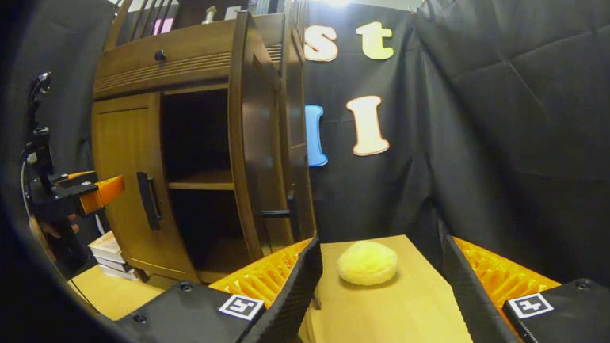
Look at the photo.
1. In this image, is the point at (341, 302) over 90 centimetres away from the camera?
No.
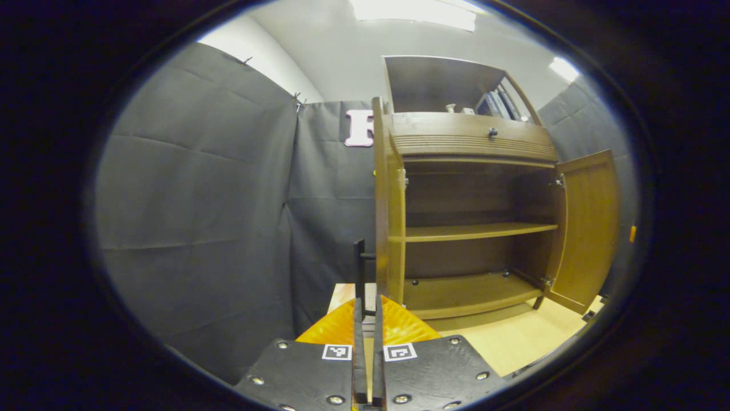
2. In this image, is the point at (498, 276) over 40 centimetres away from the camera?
Yes.
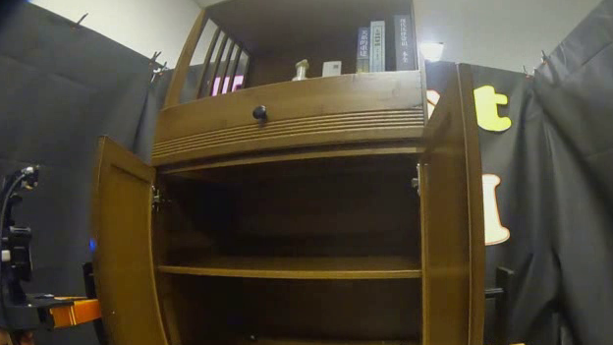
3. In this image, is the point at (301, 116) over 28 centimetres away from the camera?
Yes.
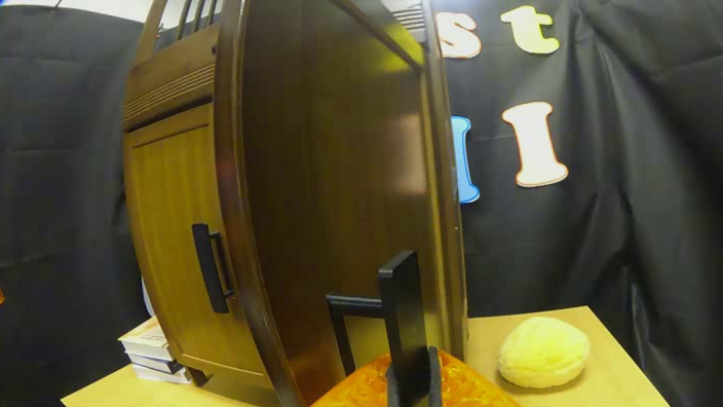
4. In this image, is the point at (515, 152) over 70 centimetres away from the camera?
Yes.
